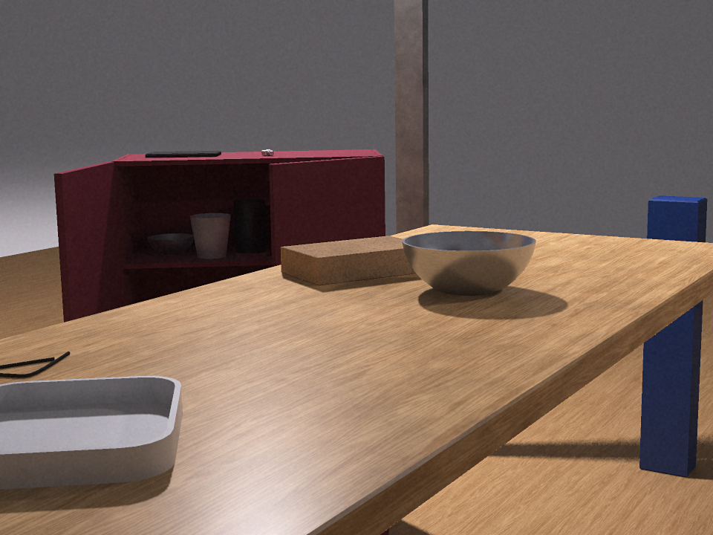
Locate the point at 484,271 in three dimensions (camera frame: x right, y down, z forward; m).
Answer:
(0.136, 0.004, 1.119)

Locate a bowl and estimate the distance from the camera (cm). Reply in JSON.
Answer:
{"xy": [469, 265], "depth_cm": 111.5}

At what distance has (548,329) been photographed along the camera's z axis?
3.277 feet

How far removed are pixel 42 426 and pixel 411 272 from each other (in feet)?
2.090

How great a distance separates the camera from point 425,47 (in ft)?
8.835

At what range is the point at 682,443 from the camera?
266.2 cm

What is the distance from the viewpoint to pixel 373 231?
7.069 ft

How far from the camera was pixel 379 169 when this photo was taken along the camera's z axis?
2.142m

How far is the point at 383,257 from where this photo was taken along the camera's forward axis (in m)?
1.267

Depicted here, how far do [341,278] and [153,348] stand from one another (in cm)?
34.0

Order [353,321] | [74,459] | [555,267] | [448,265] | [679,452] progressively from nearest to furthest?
1. [74,459]
2. [353,321]
3. [448,265]
4. [555,267]
5. [679,452]

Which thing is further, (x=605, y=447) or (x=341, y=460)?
(x=605, y=447)

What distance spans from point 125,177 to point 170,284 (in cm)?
28.6

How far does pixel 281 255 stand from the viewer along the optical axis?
130.8cm

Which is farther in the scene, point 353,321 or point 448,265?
point 448,265

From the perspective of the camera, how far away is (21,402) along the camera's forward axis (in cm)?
77.2

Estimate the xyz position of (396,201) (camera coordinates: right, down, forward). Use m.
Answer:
(0.107, -0.174, 2.790)

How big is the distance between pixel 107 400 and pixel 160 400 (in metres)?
0.040
